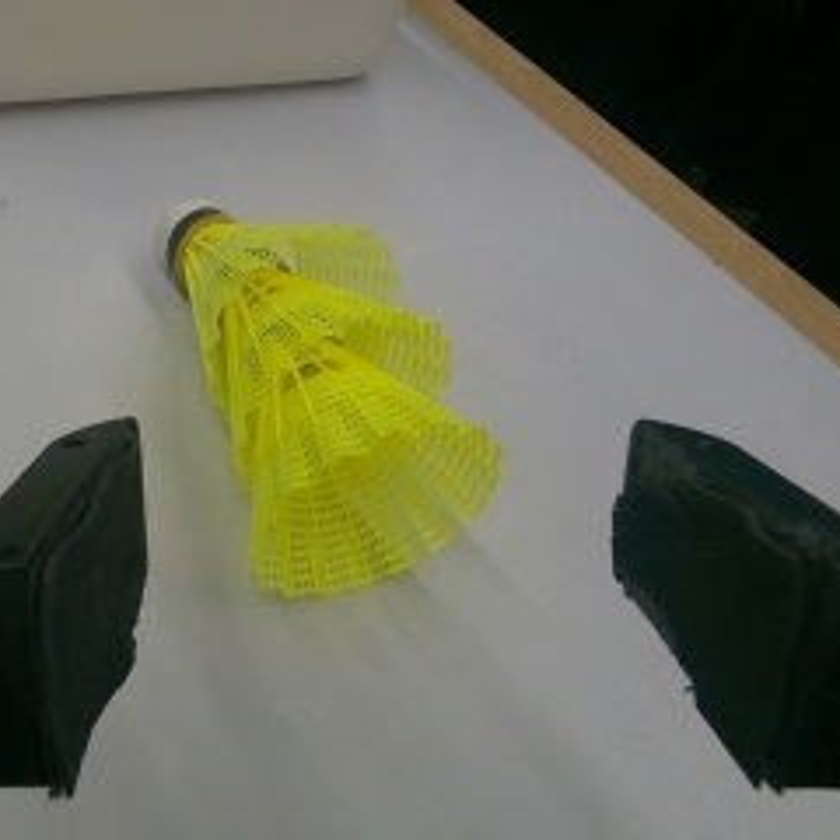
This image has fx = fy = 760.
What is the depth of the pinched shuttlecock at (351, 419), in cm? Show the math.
Actual span ≈ 9.8 cm
Endpoints: (296, 227), (395, 573)
Span in pixels = √((395 − 296)² + (573 − 227)²) = 360 px
Depth = focal length × actual span ÷ span in pixels = 760 × 9.8 ÷ 360 = 20.7 cm
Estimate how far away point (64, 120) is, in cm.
29.1
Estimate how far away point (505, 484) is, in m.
0.24
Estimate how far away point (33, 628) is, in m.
0.07
